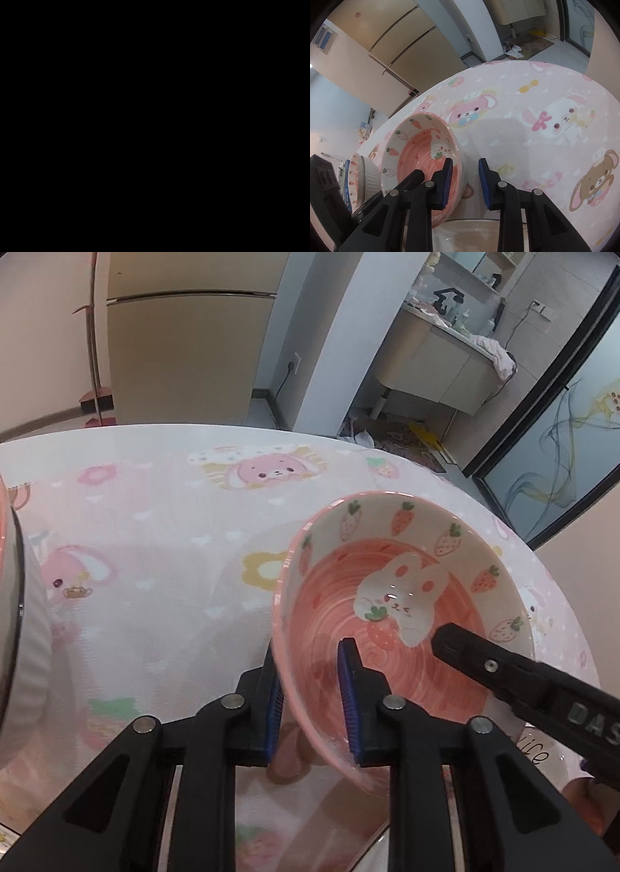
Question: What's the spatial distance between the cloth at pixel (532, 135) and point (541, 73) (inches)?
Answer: around 4.1 inches

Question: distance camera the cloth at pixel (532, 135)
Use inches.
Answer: around 4.7 inches

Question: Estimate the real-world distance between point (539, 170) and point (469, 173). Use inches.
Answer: around 3.3 inches

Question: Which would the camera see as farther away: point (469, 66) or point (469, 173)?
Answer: point (469, 66)

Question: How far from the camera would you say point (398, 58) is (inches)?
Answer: around 28.1 inches

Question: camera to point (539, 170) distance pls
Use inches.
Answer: around 4.1 inches

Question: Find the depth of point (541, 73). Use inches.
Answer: around 5.5 inches

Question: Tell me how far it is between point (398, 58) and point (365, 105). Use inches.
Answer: around 111.5 inches

